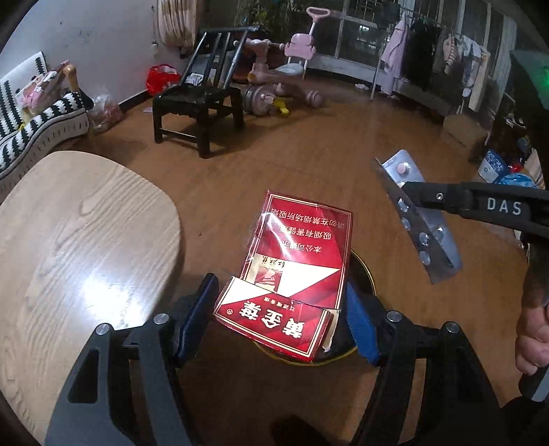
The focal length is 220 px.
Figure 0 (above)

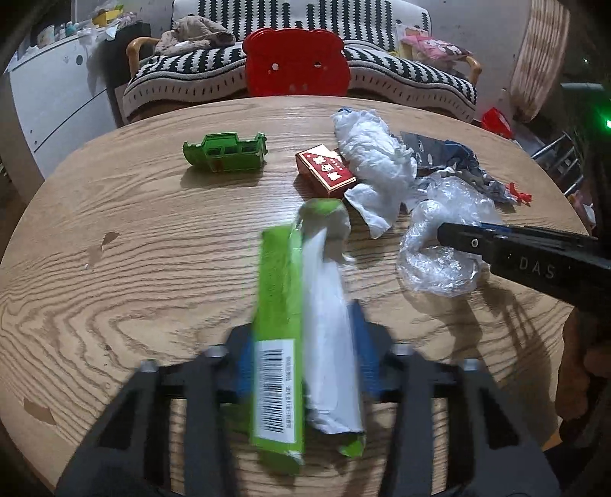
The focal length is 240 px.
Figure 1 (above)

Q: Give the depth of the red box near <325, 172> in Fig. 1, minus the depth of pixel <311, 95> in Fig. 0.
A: -126.9 cm.
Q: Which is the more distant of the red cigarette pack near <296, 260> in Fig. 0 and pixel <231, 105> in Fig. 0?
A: Pixel <231, 105> in Fig. 0.
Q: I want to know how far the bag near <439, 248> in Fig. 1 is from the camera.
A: About 15.2 cm.
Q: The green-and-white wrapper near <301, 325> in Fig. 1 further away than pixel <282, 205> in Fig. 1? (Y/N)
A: N.
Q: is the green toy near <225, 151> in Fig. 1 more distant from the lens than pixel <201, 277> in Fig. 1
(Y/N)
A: Y.
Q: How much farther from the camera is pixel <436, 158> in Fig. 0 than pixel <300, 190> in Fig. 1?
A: 108.9 cm.
